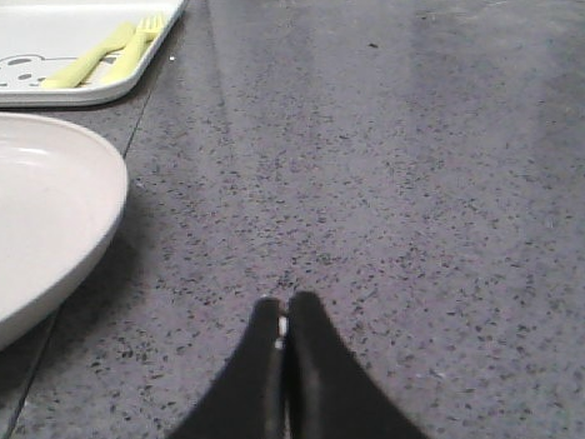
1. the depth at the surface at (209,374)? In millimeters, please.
205 millimeters
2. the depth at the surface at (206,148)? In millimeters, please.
344 millimeters
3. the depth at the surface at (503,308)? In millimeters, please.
229 millimeters
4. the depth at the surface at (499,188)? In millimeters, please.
300 millimeters
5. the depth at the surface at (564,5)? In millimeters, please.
584 millimeters
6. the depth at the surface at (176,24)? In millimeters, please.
561 millimeters
